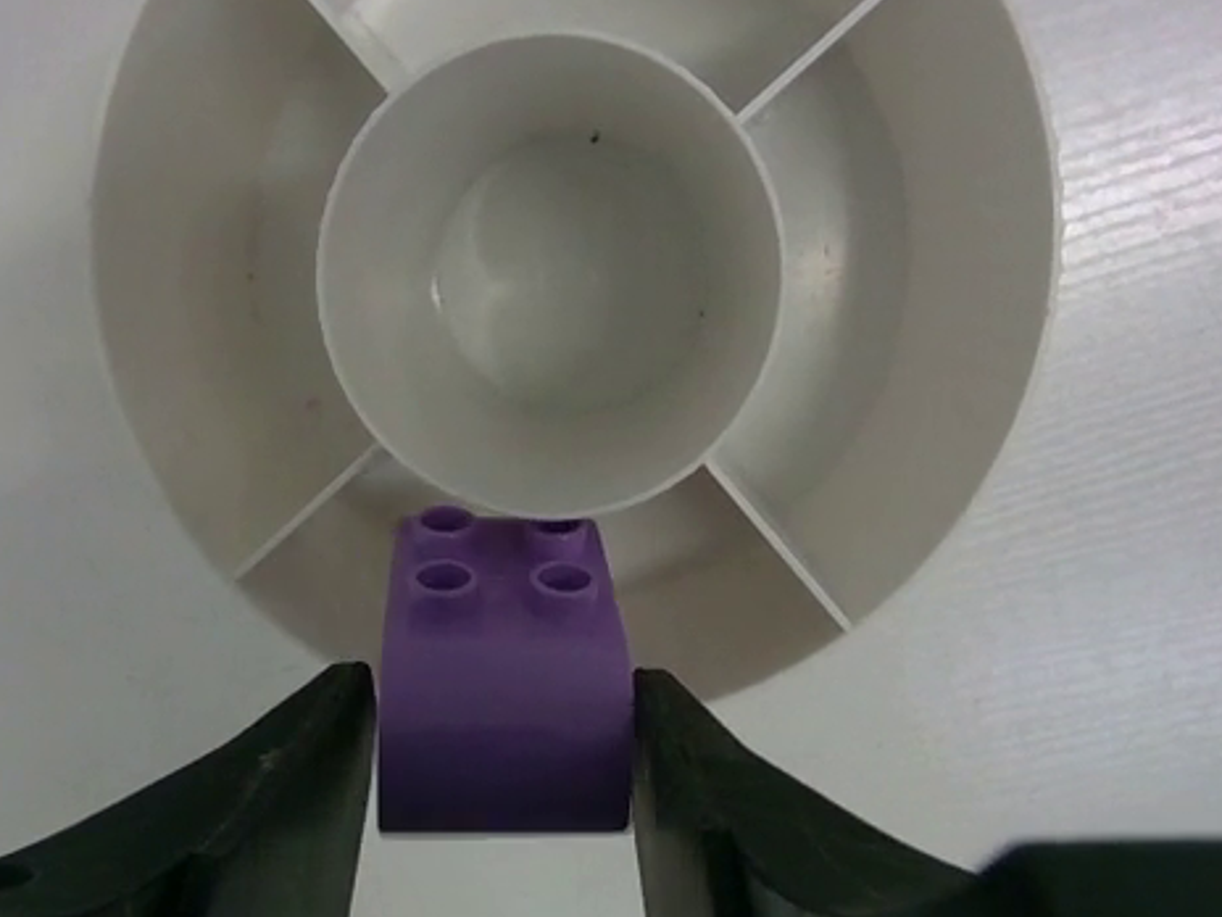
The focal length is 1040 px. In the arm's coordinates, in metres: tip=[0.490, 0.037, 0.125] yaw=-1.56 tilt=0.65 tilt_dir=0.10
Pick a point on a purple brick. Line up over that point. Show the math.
Purple brick: at (504, 689)
Spot straight below the gripper: (490, 670)
Error right in the image ≈ 0.003 m
Error up in the image ≈ 0.002 m
Image right, in the arm's axes = (cos(yaw), sin(yaw)) = (cos(-1.56), sin(-1.56)) = (0.011, -1.000)
Image up, in the arm's axes = (-sin(yaw), cos(yaw)) = (1.000, 0.011)
Move = error right × image right + error up × image up = 0.003 × (0.011, -1.000) + 0.002 × (1.000, 0.011) = (0.002, -0.003) m
Goal = tip + move = (0.490, 0.037) + (0.002, -0.003) = (0.492, 0.034) m
Length of the move = √(0.002² + (-0.003)²) = 0.004 m
Lined up to begin with (within 0.02 m)? 0.004 < 0.02, so yes
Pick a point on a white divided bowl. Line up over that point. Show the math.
White divided bowl: at (638, 227)
Spot straight below the gripper: (490, 670)
Error right in the image ≈ 0.023 m
Error up in the image ≈ 0.067 m
Image right, in the arm's axes = (cos(yaw), sin(yaw)) = (cos(-1.56), sin(-1.56)) = (0.011, -1.000)
Image up, in the arm's axes = (-sin(yaw), cos(yaw)) = (1.000, 0.011)
Move = error right × image right + error up × image up = 0.023 × (0.011, -1.000) + 0.067 × (1.000, 0.011) = (0.067, -0.022) m
Goal = tip + move = (0.490, 0.037) + (0.067, -0.022) = (0.557, 0.015) m
Length of the move = √(0.067² + (-0.022)²) = 0.071 m
Lined up to begin with (within 0.02 m)? 0.071 ≥ 0.02, so no
